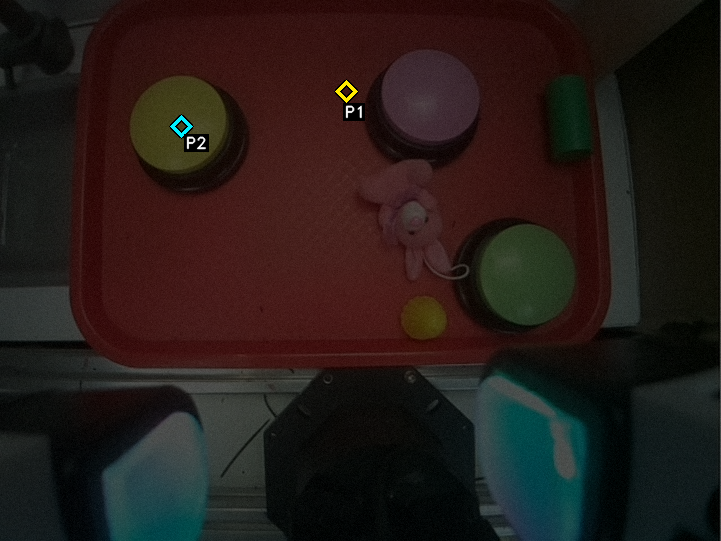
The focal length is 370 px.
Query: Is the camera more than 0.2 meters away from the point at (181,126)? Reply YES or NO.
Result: YES
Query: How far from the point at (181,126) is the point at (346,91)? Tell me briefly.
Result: 0.142 meters or so.
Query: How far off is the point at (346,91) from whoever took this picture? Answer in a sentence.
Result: The camera is 0.324 meters from the point at (346,91).
